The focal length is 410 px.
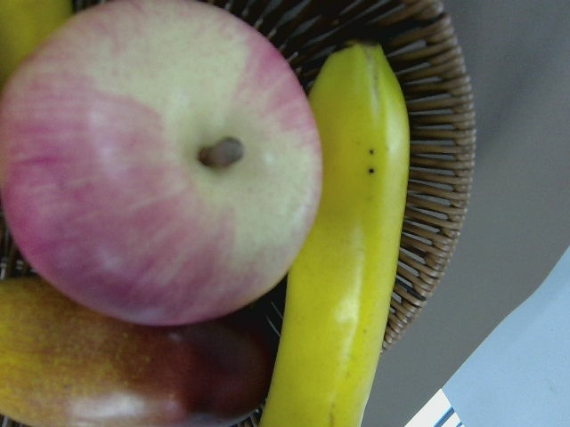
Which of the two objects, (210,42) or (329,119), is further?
(329,119)

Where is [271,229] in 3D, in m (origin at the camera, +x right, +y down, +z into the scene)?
(-0.003, 0.004, 0.098)

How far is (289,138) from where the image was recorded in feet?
0.327

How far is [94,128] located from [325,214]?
0.067 m

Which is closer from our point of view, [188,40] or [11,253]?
[188,40]

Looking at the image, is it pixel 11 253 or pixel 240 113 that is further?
pixel 11 253

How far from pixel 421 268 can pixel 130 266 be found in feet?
0.400

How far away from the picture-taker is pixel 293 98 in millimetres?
102

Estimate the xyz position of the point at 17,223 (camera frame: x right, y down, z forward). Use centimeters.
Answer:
(-5.6, 0.2, 8.6)

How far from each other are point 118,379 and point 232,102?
0.312 ft

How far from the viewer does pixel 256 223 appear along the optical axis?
0.315ft

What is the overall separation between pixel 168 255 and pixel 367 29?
92 mm

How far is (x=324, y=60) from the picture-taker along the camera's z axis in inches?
5.55

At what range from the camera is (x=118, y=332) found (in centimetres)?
13.2

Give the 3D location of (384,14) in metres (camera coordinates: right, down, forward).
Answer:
(0.029, -0.059, 0.121)

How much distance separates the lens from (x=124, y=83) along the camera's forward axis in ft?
0.265

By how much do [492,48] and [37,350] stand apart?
0.665ft

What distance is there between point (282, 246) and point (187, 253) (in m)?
0.024

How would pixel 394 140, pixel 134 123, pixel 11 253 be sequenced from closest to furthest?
pixel 134 123
pixel 394 140
pixel 11 253

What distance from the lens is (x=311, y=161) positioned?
10.6 centimetres

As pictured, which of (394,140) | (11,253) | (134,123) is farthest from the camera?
(11,253)

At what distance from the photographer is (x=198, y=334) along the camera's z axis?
0.140 m

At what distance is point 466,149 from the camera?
0.142 metres
